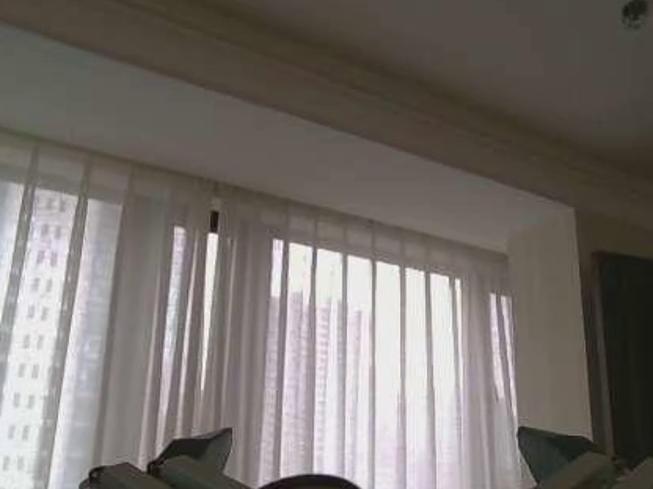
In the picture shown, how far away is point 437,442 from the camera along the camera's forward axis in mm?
3060

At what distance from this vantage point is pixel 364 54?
7.120ft

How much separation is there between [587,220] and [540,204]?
0.247 meters

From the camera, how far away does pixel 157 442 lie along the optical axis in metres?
2.333

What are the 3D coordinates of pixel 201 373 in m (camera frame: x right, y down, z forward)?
(-0.525, 0.550, 2.608)

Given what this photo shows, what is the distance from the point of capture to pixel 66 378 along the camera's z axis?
2335 mm

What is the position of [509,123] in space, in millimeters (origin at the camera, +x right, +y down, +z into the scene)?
(743, -489, 2529)

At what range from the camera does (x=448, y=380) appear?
320.7 cm

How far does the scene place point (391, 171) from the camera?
2461 mm

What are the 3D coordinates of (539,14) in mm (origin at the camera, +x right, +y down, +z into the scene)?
(652, -700, 1929)

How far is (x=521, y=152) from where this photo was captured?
256.6 centimetres

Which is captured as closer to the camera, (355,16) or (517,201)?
(355,16)

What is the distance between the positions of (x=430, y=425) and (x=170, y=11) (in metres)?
2.200

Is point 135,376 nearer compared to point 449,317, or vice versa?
point 135,376

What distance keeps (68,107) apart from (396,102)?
1.141 m

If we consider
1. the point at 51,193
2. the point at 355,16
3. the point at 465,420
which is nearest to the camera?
the point at 355,16

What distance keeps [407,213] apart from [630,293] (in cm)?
101.9

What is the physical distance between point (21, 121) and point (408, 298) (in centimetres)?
193.9

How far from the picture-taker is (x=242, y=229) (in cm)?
291.1

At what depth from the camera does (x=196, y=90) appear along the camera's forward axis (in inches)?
78.51

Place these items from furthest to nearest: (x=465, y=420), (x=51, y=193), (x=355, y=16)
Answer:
(x=465, y=420)
(x=51, y=193)
(x=355, y=16)

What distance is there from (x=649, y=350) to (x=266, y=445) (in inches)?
64.73

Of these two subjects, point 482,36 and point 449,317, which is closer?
point 482,36
